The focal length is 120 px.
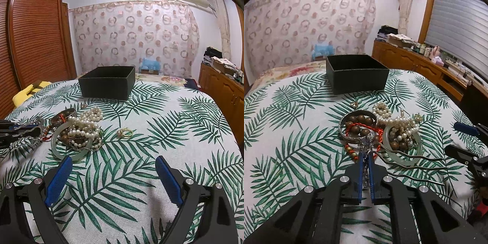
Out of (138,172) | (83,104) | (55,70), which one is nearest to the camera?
(138,172)

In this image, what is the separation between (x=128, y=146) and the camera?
0.560 feet

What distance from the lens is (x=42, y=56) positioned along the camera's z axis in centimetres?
79.8

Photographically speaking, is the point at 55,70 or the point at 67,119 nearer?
the point at 67,119

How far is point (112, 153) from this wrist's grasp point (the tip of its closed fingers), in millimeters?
33

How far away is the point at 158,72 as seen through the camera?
179.1cm

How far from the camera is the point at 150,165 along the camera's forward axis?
14.2cm

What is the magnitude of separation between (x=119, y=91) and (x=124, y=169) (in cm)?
18.3

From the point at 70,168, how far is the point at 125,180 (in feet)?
0.218

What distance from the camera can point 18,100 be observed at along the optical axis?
0.474 meters

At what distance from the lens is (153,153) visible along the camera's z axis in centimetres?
15.8

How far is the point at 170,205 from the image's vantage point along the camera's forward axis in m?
0.098

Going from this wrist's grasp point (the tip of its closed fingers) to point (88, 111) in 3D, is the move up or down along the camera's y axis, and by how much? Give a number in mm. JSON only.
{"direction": "up", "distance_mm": 63}

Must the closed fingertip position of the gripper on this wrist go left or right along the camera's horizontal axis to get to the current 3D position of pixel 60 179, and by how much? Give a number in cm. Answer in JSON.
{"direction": "left", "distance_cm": 4.3}

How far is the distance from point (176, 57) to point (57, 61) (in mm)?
1869

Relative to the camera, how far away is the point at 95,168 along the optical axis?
0.140 metres

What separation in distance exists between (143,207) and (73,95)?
33.0 cm

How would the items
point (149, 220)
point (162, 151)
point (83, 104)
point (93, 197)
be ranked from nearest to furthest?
point (149, 220)
point (93, 197)
point (162, 151)
point (83, 104)

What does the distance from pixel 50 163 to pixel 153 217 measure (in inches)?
6.28

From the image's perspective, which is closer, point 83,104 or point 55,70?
point 83,104

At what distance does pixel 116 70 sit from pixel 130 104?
0.161 m

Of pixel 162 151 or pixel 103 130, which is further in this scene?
pixel 103 130

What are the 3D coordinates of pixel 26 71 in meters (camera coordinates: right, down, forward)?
(-0.812, -0.452, 0.669)

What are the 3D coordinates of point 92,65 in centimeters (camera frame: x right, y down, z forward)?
(-57.6, -115.8, 211.1)

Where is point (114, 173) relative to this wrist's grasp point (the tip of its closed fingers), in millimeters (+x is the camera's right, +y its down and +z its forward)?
(-1, 23, 9)

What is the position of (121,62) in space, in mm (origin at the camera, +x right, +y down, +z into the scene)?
(10, -1118, 1985)

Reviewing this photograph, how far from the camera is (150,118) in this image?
0.220m
